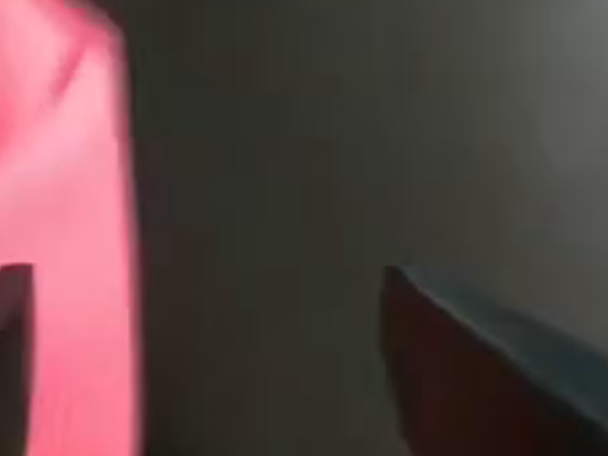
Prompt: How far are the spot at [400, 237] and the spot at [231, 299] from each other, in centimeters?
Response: About 4.1 cm apart.

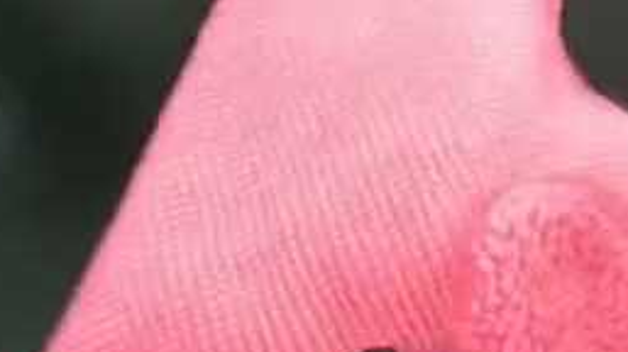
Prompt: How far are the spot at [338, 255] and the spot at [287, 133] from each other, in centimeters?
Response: About 2.4 cm apart.

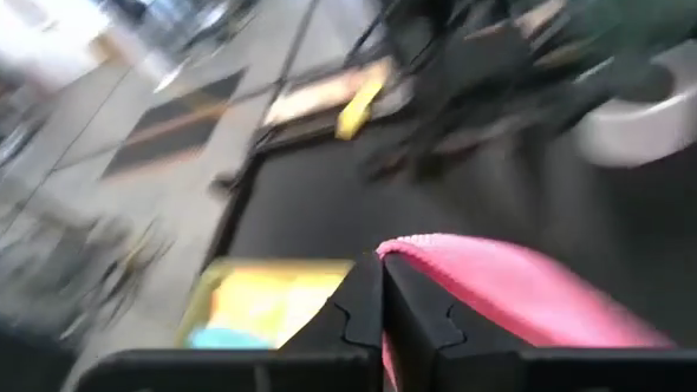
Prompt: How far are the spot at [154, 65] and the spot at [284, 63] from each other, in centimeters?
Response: About 220.5 cm apart.

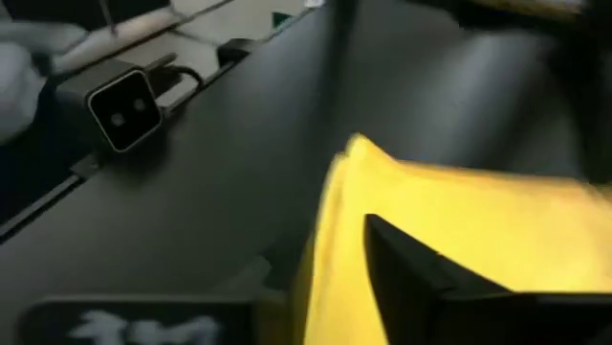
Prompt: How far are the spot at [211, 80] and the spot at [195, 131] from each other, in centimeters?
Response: About 7.0 cm apart.

